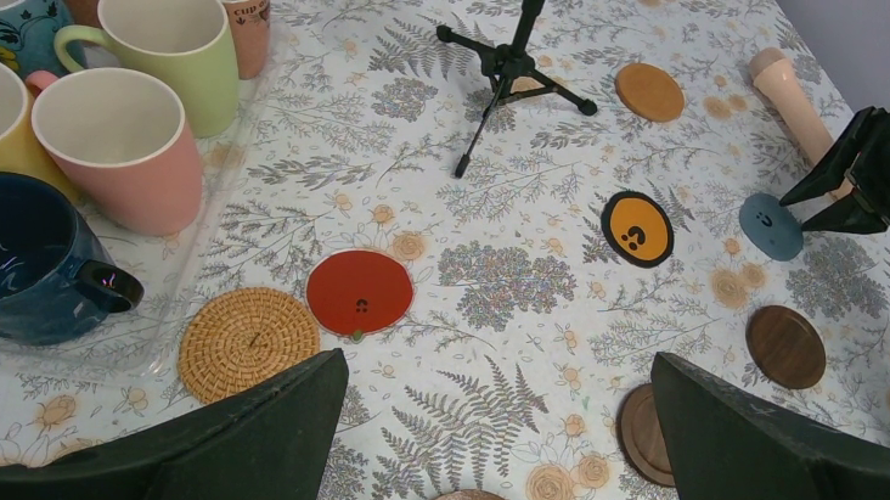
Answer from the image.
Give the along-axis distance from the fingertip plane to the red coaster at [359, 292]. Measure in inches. ~8.0 in.
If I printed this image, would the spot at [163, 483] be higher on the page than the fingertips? No.
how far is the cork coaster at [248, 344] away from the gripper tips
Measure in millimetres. ~312 mm.
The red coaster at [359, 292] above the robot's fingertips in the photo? Yes.
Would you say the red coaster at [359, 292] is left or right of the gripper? Left.
